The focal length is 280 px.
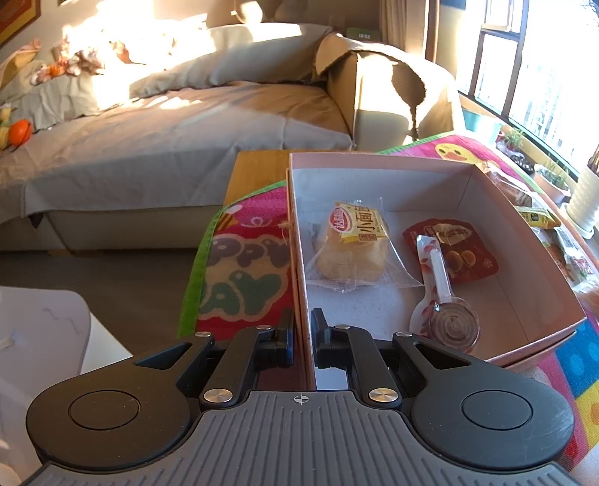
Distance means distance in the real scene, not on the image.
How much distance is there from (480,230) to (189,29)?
1.271 m

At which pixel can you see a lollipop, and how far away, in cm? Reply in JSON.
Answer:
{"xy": [449, 322], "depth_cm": 16.9}

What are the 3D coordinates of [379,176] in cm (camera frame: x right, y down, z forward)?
(7.2, -6.5, 24.5)

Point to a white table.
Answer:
[41,329]

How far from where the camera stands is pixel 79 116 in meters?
0.975

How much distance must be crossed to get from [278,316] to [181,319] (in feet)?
0.231

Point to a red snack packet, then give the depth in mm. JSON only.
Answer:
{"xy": [461, 254], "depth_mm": 214}

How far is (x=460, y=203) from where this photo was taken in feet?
0.875

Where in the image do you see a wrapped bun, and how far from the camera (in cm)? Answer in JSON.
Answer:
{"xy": [352, 243], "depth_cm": 19.4}

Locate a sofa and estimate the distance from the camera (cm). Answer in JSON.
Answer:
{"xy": [169, 131], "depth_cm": 64.7}

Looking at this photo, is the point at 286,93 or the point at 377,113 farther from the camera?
the point at 286,93

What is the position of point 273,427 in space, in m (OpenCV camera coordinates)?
(-0.006, 0.037, 0.049)

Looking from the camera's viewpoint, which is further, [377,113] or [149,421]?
[377,113]

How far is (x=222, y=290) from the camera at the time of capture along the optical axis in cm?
20.5

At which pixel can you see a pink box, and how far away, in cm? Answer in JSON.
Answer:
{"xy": [484, 182], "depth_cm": 22.6}

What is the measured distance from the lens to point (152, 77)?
0.932 meters

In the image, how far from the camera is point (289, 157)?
0.738ft

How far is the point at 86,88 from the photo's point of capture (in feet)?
2.927

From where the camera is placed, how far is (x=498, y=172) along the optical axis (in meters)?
0.297

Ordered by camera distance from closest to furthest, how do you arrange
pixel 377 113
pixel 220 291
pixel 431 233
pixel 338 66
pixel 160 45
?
pixel 220 291 < pixel 431 233 < pixel 377 113 < pixel 338 66 < pixel 160 45

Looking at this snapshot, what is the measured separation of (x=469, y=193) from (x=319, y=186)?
0.159 meters

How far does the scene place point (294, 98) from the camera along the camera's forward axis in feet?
2.681

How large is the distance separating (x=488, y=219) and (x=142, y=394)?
0.283 metres
